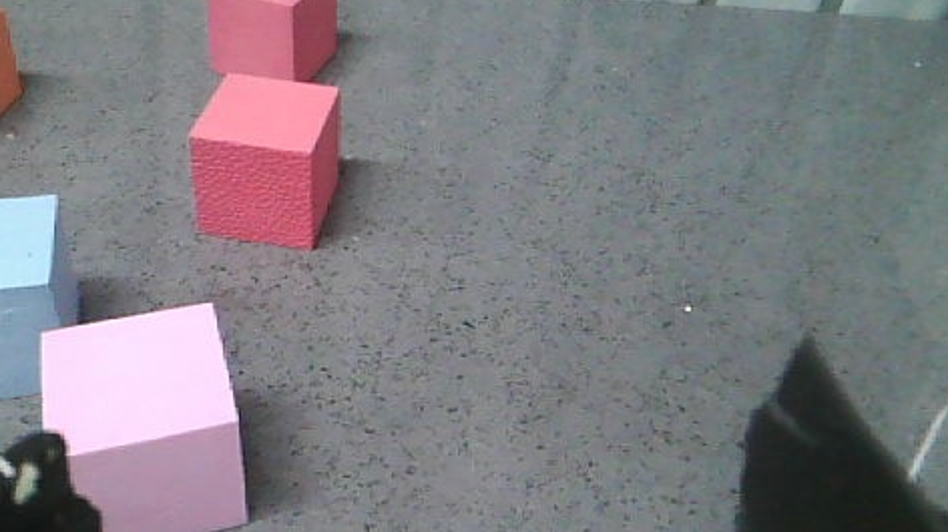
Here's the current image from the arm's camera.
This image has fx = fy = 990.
- Looking at this photo, which direction (right or left) should the gripper shift to line up with the pink cube at pixel (137,392)?
- left
- Would the gripper fingertips overshoot the pink cube at pixel (137,392) given a forward move of 90 mm? Yes or no?
- no
